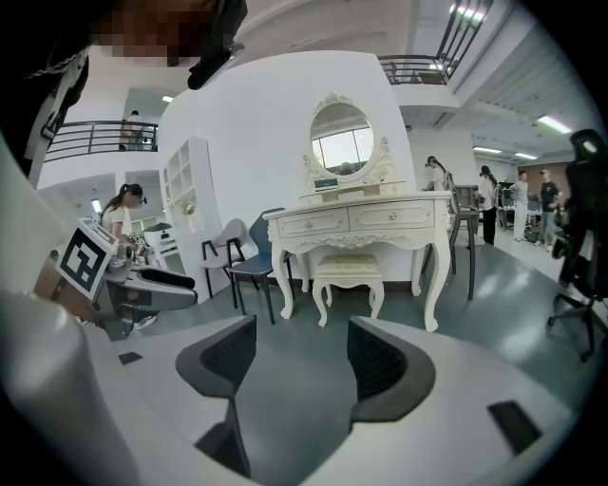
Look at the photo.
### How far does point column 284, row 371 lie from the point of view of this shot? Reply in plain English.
Estimated at 572 millimeters.

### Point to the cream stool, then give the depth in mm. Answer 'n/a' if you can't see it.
column 348, row 271, 685 millimeters

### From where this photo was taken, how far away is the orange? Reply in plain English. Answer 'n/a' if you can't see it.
n/a

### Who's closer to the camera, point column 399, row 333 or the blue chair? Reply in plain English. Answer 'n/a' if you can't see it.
Point column 399, row 333.

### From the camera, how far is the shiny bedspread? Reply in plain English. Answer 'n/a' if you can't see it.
n/a

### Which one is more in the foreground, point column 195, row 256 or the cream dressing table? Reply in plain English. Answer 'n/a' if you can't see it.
Should be the cream dressing table.

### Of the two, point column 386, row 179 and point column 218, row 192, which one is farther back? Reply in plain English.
The farther one is point column 218, row 192.

